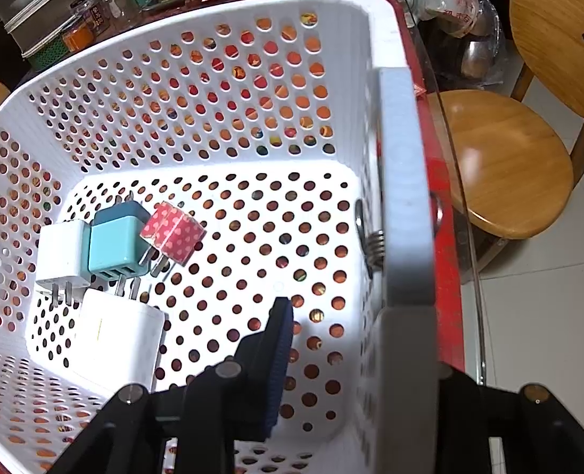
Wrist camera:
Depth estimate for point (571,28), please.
39.3 cm
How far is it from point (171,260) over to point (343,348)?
12.5 cm
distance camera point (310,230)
20.4 cm
